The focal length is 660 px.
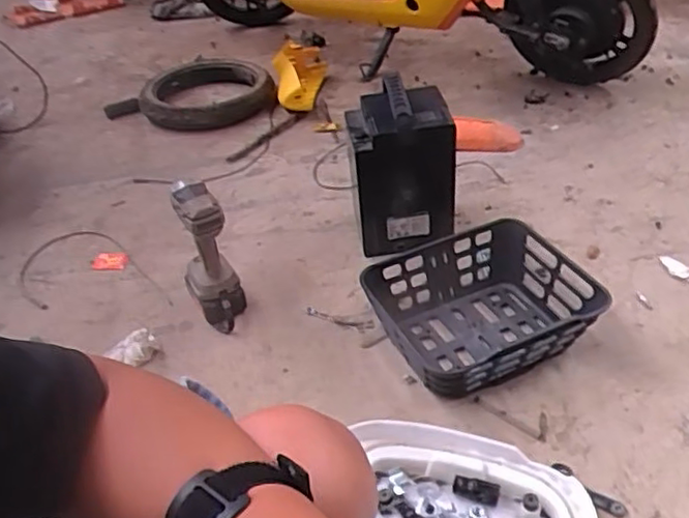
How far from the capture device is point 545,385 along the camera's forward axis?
103.5cm

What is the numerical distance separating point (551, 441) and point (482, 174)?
73.8 centimetres

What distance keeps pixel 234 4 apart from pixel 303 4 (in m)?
0.375

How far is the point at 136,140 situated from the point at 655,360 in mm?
1297

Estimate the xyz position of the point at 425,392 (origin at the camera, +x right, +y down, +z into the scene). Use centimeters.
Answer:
(12.7, 20.8, 103.6)

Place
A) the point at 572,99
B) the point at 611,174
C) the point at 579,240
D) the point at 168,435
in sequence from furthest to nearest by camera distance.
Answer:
the point at 572,99
the point at 611,174
the point at 579,240
the point at 168,435

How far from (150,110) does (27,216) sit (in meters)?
0.456

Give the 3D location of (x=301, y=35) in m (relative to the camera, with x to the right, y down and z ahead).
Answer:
(-0.143, -0.745, 2.209)

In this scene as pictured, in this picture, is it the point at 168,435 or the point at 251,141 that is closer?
the point at 168,435

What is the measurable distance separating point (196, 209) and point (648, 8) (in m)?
1.304

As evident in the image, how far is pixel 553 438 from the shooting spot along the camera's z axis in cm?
96.4

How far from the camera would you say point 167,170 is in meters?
1.573

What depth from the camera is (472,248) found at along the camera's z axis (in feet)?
3.869

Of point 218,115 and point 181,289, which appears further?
point 218,115

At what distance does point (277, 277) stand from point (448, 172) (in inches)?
15.01

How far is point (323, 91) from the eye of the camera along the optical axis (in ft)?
6.185

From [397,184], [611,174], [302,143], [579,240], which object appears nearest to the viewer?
[397,184]

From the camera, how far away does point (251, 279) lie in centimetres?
127.9

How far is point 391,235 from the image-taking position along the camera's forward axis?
4.183 ft

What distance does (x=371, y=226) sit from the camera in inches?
49.77

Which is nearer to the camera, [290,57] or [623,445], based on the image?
[623,445]

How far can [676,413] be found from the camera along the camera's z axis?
3.230ft

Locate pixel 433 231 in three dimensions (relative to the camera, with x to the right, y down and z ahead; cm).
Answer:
(17.1, -5.2, 126.2)
